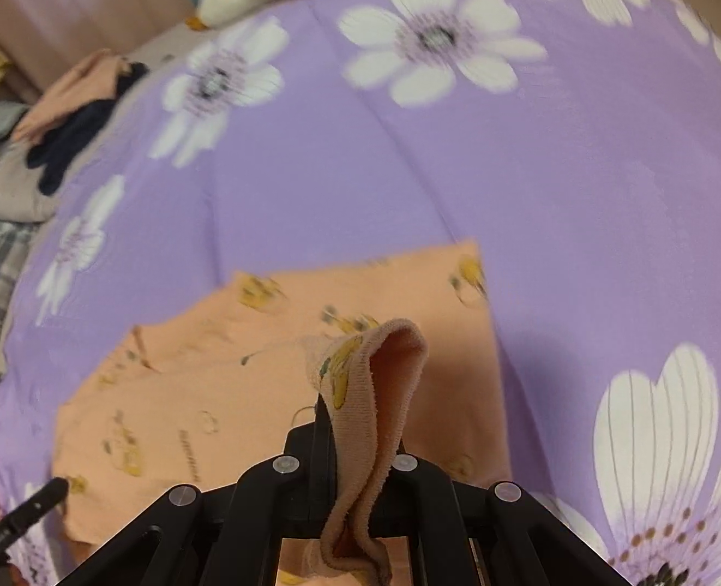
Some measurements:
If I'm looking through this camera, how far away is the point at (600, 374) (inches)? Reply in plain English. The point at (600, 374) is at a depth of 5.1 inches.
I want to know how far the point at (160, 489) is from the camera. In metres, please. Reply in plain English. The estimated depth of the point at (160, 489) from the camera is 0.162 metres.
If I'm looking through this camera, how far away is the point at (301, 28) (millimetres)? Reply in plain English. The distance from the camera to the point at (301, 28) is 333 millimetres.
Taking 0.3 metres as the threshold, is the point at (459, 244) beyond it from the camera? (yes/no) no
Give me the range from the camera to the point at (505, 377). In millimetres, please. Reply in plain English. In camera coordinates, the point at (505, 377) has a depth of 144 millimetres.
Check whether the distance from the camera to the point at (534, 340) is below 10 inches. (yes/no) yes
